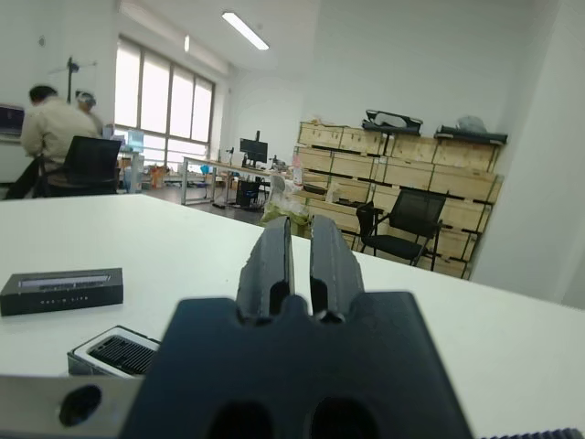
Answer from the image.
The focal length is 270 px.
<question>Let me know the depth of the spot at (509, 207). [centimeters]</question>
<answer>Approximately 220.9 cm.</answer>
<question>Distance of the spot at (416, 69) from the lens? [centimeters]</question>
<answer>Approximately 301.5 cm.</answer>
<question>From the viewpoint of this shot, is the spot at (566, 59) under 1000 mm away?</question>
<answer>No.</answer>
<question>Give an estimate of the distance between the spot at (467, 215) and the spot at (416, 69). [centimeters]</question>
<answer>Approximately 176.1 cm.</answer>
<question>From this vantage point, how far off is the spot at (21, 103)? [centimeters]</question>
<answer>Approximately 271.4 cm.</answer>
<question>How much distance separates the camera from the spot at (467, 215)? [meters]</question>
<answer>Approximately 2.483 m.</answer>
